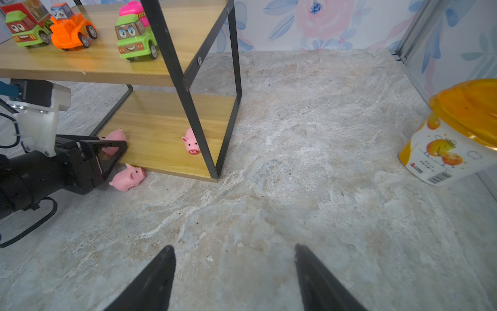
Q: How far would the fingers have to move in a straight line to touch the red-and-green toy truck near <28, 21>, in cm?
A: 32.5 cm
Q: Say whether the arm needs to shift left or right to align with the pink pig near <128, 178>.
A: left
Q: sideways and vertical correction to aim the gripper at the orange car near <71, 28>, in cm?
A: left 17.5 cm, then up 11.8 cm
Q: Would a 31 cm advance of the TCP along its approach vector fall short of the orange car near <71, 28>? Reply YES or NO.
A: NO
Q: Determine the axial distance between the fingertips and the pink pig near <128, 178>. I need it in cm.
A: 17.3 cm
